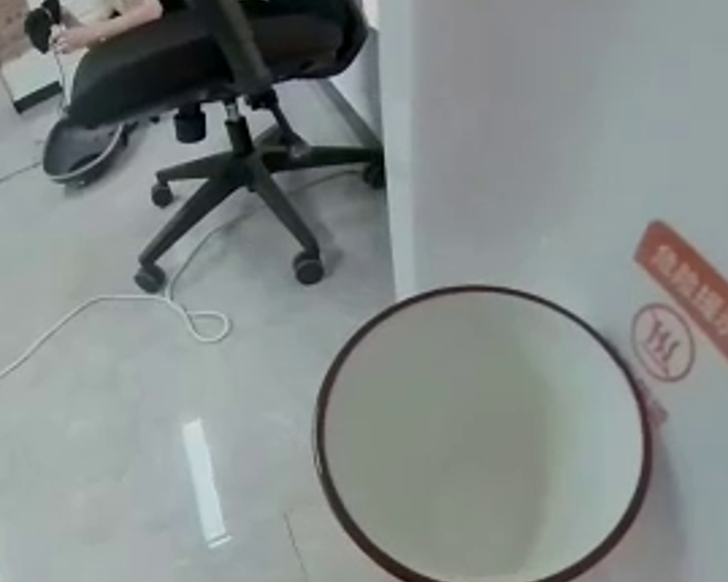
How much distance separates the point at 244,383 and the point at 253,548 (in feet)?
1.019

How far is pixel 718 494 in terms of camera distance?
5.8cm

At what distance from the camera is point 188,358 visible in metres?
0.845

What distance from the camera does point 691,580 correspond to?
0.064 m

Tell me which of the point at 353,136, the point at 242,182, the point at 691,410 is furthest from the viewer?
the point at 353,136

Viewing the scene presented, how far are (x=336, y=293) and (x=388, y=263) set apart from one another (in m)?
0.141

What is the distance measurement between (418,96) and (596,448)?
0.102 m

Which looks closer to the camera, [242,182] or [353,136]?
[242,182]

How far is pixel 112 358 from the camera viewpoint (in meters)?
0.881

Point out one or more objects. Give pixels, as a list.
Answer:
- cup [483,439]
- office chair [217,6]

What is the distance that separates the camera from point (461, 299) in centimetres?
11.2

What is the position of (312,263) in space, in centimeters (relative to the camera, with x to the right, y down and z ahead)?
(-11.1, -5.9, 91.8)

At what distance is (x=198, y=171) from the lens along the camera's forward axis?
3.828ft

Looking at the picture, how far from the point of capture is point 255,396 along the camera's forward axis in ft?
2.486

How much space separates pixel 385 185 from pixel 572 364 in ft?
3.741

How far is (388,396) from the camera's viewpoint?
104 mm

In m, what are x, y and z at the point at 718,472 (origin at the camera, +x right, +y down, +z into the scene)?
(0.073, 0.035, 0.058)

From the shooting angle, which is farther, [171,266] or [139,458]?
[171,266]
